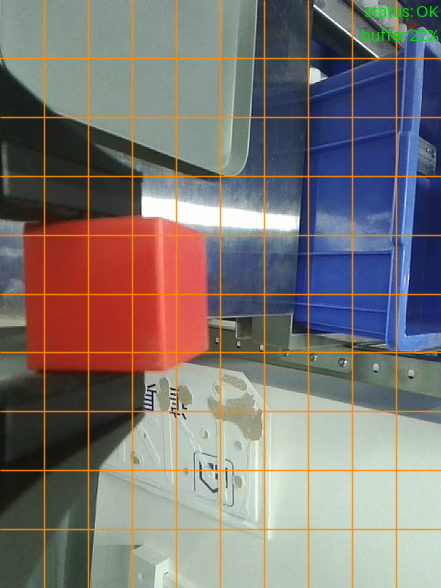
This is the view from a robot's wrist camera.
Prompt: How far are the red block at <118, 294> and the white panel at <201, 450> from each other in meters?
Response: 0.905 metres

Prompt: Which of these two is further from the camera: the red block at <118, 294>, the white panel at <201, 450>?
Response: the white panel

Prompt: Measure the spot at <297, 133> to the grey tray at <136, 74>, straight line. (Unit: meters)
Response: 0.261 metres

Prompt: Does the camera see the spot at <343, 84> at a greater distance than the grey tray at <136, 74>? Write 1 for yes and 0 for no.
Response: 1

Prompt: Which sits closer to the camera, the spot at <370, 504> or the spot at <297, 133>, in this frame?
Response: the spot at <297, 133>

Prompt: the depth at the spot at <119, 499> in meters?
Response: 1.125 metres

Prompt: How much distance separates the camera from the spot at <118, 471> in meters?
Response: 1.079 metres

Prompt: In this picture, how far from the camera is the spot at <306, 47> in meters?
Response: 0.561 metres

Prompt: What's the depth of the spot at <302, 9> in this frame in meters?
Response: 0.544 metres

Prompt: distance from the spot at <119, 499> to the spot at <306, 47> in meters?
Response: 1.052 metres

